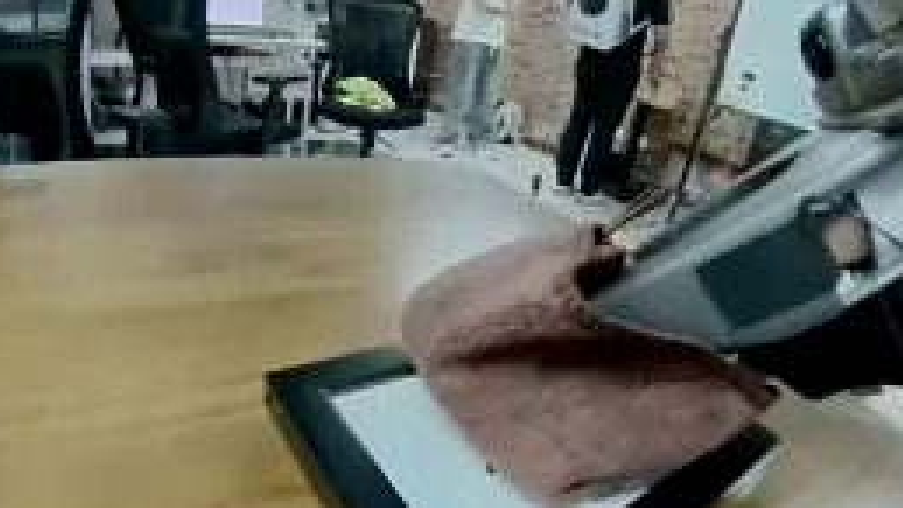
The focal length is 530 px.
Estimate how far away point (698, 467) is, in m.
0.159
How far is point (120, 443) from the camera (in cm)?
14.3
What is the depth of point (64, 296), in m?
0.207
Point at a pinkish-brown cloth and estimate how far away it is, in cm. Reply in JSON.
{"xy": [575, 401], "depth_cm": 14.4}
